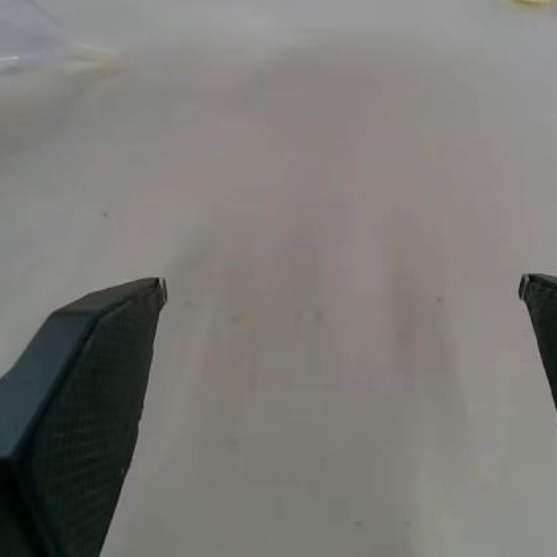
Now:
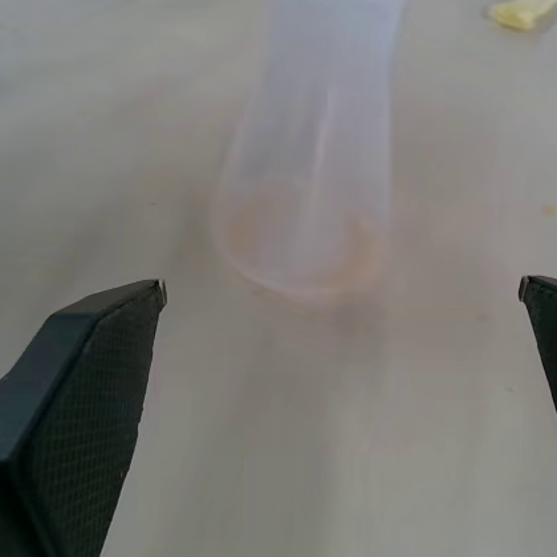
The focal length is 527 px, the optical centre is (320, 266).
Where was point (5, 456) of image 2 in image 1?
on the gripper
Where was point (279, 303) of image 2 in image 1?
[250, 324]
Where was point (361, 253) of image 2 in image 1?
[358, 256]
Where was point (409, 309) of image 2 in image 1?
[422, 322]
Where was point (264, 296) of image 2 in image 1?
[232, 317]
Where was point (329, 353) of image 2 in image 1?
[316, 387]
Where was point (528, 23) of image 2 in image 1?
out of view
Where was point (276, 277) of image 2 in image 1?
[248, 293]
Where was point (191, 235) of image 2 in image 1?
[144, 248]
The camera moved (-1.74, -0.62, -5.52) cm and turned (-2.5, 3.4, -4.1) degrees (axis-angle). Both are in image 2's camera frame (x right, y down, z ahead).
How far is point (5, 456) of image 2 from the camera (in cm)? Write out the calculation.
Match in image 1: it moves with the camera, so can't triangulate
Estimated depth ≈ 5.4 cm
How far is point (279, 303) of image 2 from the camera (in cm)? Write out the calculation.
Match in image 1: (250, 324)
Lens distortion: small
With the camera's turn undone = (250, 324) rotated by (2.5, -3.4, 4.1) degrees = (215, 295)
Disparity in x = 215 − 279 = -64 px
Pixels from centre = 215 − 320 = -105 px
Depth = (focal length × move right − pixels from centre × move ahead) ÷ disparity = (527 × (-1.74) − (-105) × (-5.52)) ÷ (-64) = (-916.98 − 579.6) ÷ (-64) = -1496.58 ÷ (-64) = 23.4 cm
